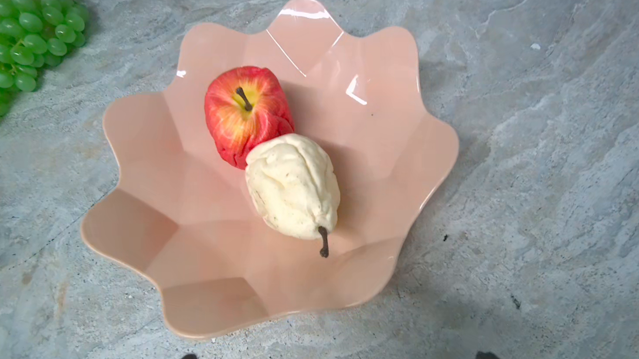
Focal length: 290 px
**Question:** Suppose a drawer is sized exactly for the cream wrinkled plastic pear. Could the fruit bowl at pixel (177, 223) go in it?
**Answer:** no

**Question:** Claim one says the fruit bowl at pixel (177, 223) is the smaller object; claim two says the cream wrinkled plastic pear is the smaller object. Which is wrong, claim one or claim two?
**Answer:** claim one

